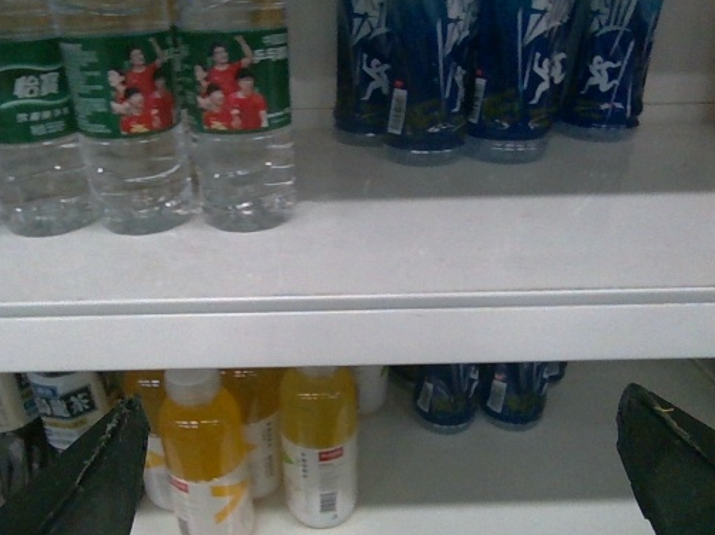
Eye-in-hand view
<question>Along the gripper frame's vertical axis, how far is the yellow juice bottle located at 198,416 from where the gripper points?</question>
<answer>down: 8.8 in</answer>
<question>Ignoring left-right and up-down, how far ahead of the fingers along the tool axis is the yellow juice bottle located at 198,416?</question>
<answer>9.6 in</answer>
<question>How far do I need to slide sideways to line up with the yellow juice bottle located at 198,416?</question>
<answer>left: 4.0 in</answer>
